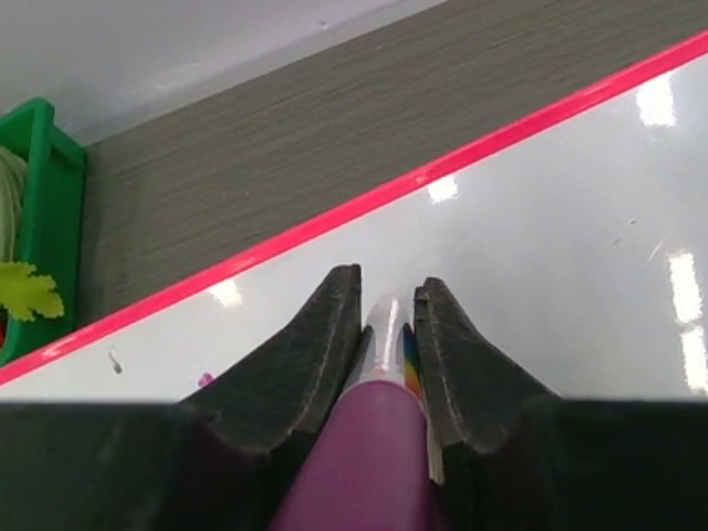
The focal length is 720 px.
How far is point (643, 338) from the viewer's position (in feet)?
0.63

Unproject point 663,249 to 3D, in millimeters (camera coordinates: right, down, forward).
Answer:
(83, -4, 188)

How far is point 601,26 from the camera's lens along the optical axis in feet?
1.41

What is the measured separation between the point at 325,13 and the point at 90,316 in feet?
0.97

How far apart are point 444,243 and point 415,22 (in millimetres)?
346

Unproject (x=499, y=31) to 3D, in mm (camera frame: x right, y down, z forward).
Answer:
(98, -157, 466)

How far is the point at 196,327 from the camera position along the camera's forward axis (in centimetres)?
23.5

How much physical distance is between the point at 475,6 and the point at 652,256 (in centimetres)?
34.7

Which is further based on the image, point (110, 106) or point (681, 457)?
point (110, 106)

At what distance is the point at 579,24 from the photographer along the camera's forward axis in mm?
437

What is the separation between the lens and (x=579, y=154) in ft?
0.62

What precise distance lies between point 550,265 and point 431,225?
0.116 ft

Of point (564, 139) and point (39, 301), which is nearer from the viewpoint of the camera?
point (564, 139)

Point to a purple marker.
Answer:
(360, 517)

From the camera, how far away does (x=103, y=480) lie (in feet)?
0.11

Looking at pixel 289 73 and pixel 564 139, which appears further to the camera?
pixel 289 73

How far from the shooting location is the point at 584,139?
7.42 inches

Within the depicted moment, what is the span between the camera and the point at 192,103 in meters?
0.59
